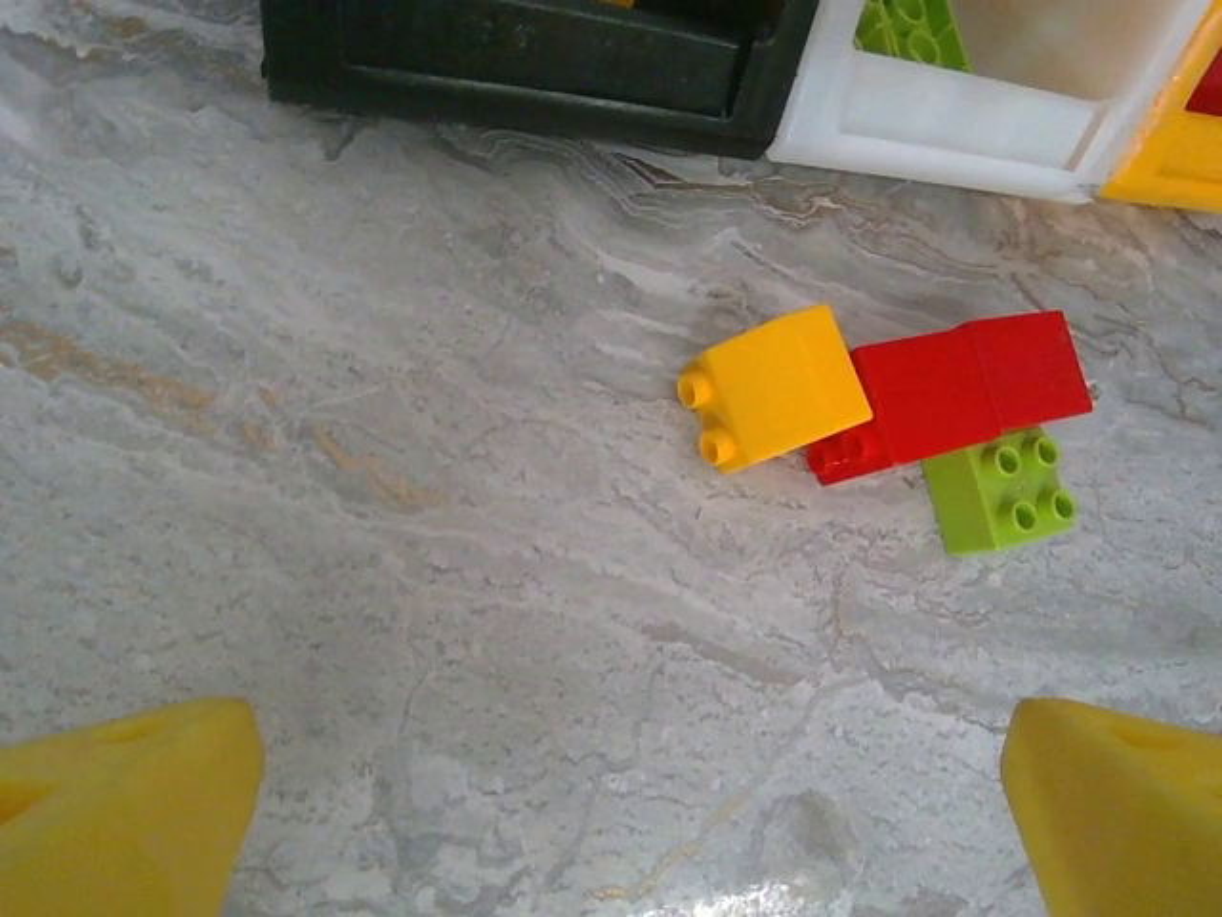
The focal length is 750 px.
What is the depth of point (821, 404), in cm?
18.0
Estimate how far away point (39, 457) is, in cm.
14.9
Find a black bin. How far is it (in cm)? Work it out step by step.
Pixel: (516, 77)
Edges: (266, 79), (793, 79)
Span in the image = 793 - 266 = 527 px
Actual span ≈ 12.0 cm
Depth = focal length × actual span / span in the image = 750 × 12.0 / 527 = 17.1 cm
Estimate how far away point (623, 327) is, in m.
0.202
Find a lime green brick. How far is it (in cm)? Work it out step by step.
Pixel: (1001, 491)
Edges: (936, 513), (1058, 477)
Span in the image = √((1058 - 936)² + (513 - 477)²) = 127 px
Actual span ≈ 3.8 cm
Depth = focal length × actual span / span in the image = 750 × 3.8 / 127 = 22.4 cm
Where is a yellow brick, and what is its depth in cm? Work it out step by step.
Pixel: (774, 388)
Edges: (699, 418), (848, 359)
Span in the image = √((848 - 699)² + (418 - 359)²) = 160 px
Actual span ≈ 4.1 cm
Depth = focal length × actual span / span in the image = 750 × 4.1 / 160 = 19.2 cm
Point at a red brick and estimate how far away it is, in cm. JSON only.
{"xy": [949, 392], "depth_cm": 19.7}
